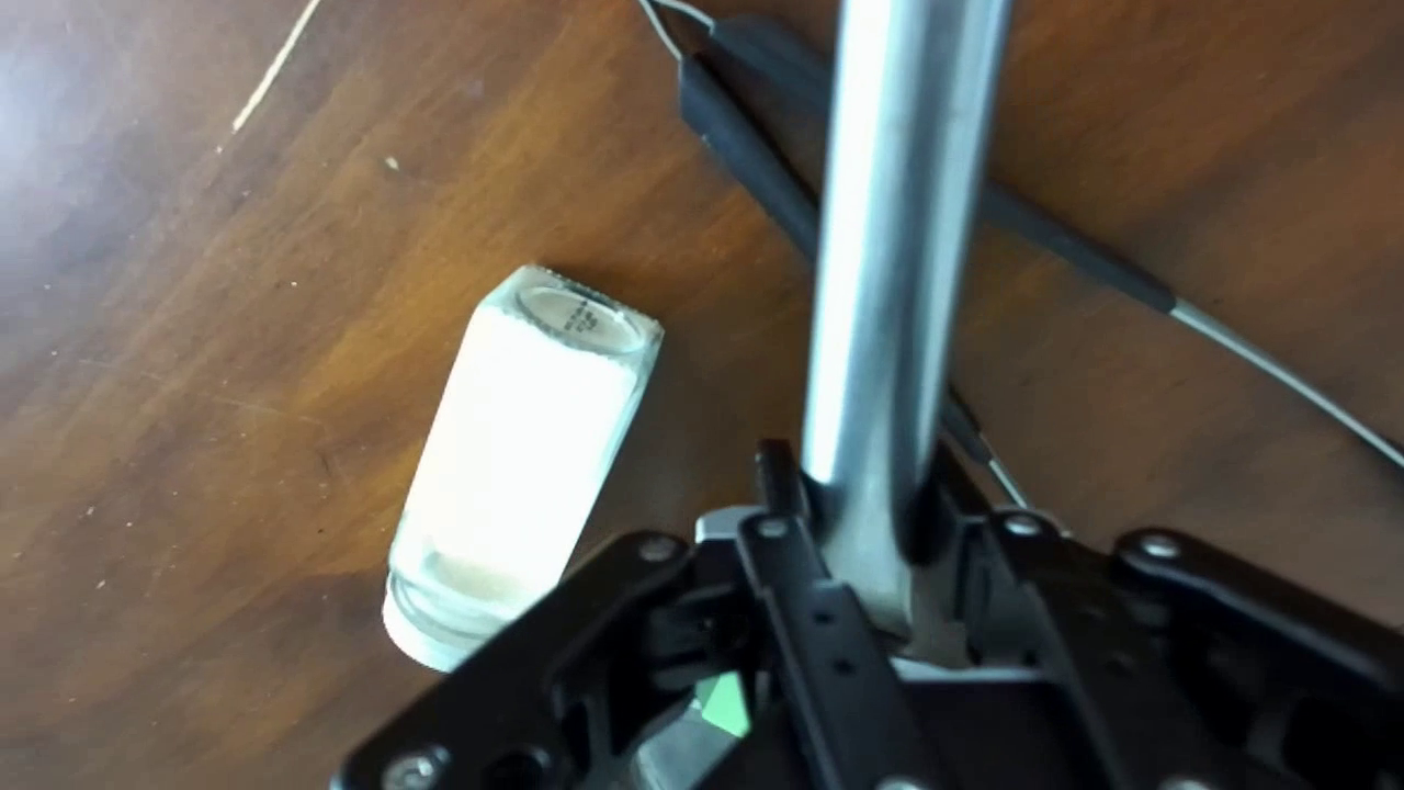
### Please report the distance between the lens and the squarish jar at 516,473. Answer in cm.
About 19.3 centimeters

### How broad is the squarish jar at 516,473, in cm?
About 4.3 centimeters

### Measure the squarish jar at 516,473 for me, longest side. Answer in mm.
About 111 millimeters

